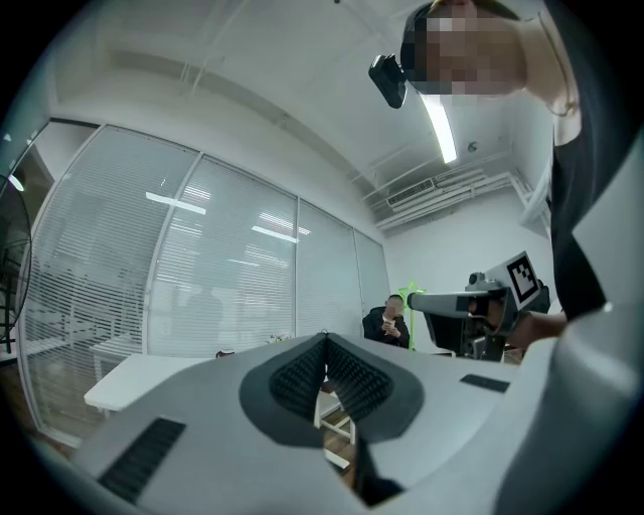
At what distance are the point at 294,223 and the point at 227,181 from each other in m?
0.76

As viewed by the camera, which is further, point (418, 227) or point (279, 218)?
point (418, 227)

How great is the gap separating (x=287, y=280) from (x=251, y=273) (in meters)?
0.33

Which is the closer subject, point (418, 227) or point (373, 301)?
point (373, 301)

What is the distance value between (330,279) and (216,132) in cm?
203.1

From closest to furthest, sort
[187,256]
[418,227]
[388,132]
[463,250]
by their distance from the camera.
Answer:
[187,256] < [388,132] < [463,250] < [418,227]

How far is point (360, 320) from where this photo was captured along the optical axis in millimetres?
1932

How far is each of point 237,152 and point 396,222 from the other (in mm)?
2896

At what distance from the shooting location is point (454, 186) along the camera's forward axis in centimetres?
197.7

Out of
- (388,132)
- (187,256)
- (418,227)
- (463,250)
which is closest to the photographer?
(187,256)

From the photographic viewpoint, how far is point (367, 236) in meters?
2.66

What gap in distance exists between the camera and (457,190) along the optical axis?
1952 mm

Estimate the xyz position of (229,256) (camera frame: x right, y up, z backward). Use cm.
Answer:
(-70.5, 0.1, -104.0)

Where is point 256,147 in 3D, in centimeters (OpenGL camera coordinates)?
(-75.8, 124.1, -140.9)

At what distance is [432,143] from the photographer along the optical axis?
70.78 inches

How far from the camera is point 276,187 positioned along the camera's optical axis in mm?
1494

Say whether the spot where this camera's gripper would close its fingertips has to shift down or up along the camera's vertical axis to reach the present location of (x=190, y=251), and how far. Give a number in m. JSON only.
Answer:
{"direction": "up", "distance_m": 0.089}

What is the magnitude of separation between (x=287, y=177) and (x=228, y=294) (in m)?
1.40

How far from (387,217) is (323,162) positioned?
174.8cm

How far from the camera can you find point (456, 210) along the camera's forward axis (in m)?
2.27

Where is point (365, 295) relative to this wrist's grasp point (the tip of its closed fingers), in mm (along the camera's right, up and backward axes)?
(617, -510, -2049)

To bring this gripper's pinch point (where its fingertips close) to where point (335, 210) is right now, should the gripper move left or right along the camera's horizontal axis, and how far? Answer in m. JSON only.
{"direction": "right", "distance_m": 0.170}

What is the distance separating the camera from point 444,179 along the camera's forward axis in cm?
209.4

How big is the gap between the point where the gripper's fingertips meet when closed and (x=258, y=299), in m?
1.17

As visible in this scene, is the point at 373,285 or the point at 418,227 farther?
the point at 418,227

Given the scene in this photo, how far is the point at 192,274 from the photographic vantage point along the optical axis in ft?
2.73

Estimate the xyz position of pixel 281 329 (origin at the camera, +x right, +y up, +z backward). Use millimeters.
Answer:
(-352, -605, -1173)
